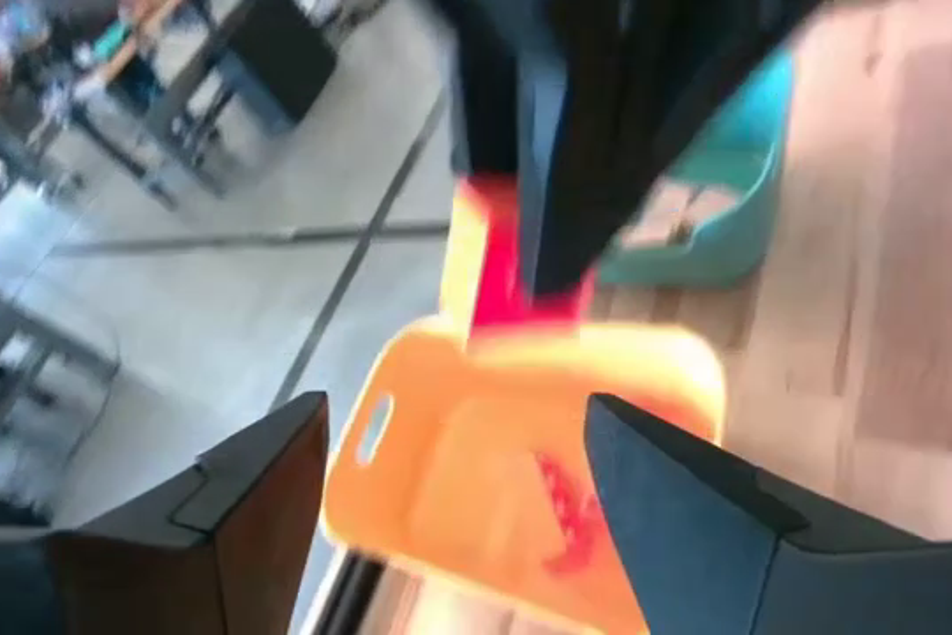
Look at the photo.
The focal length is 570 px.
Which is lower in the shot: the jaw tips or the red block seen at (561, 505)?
the red block seen at (561, 505)

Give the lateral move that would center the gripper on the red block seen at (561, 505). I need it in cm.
7.5 cm to the right

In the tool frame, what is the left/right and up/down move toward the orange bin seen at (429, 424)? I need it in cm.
0.1 cm to the left and 14.5 cm down

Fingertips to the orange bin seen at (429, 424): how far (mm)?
approx. 290 mm

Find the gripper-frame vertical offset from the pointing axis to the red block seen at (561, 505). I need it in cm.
15.9 cm down

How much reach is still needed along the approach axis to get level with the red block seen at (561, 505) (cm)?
approx. 18.0 cm

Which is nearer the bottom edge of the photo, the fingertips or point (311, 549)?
point (311, 549)

